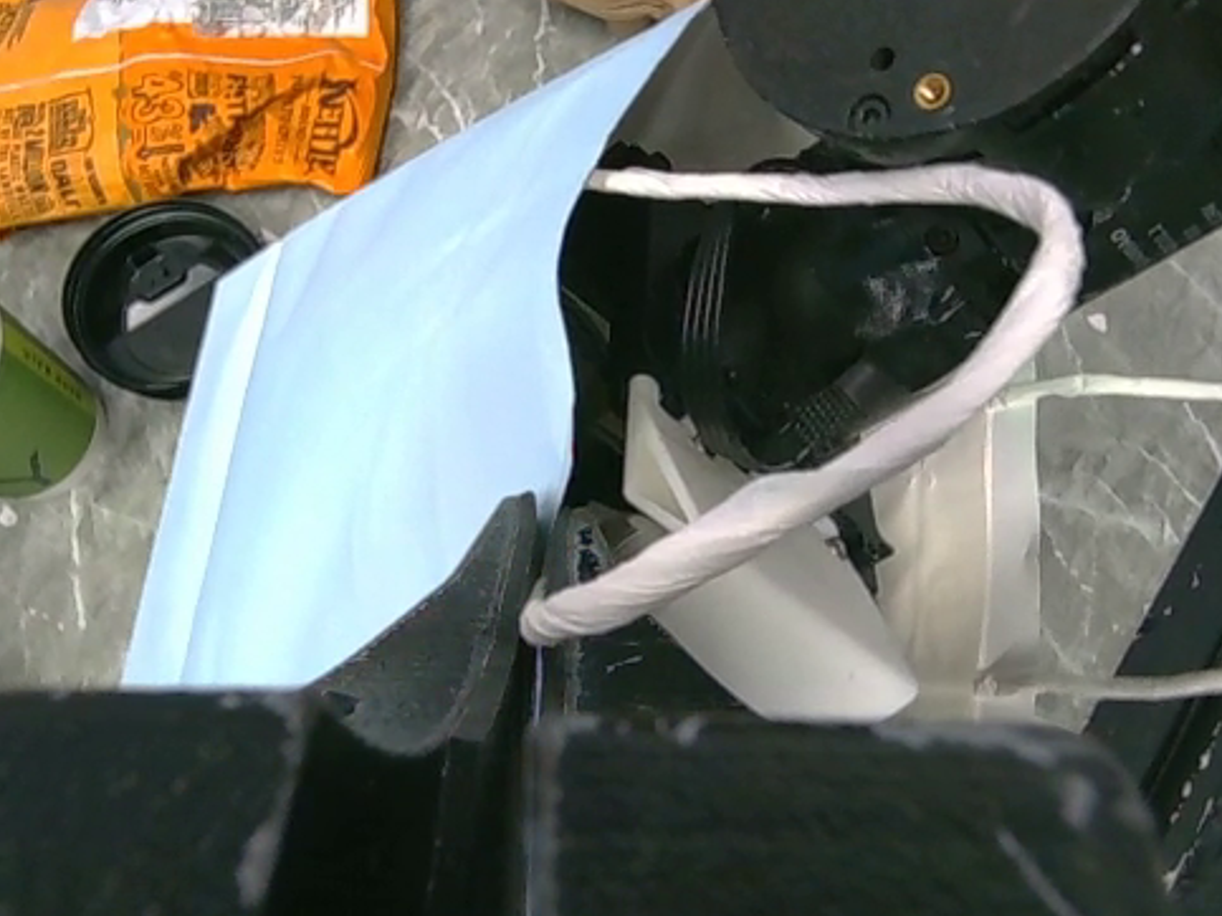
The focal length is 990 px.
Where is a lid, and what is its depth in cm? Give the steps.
Location: (137, 289)
Edges: (104, 378), (192, 204)
Size in pixels = sqrt((192 - 104)^2 + (378 - 204)^2) = 195 px
Physical size ≈ 9.0 cm
Distance from the camera = focal length * physical size / size in pixels = 990 * 9.0 / 195 = 45.7 cm
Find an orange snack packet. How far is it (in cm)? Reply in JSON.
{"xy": [82, 92], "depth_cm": 47.9}
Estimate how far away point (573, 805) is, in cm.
3.2
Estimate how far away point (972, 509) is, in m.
0.24
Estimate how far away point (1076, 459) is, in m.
0.42
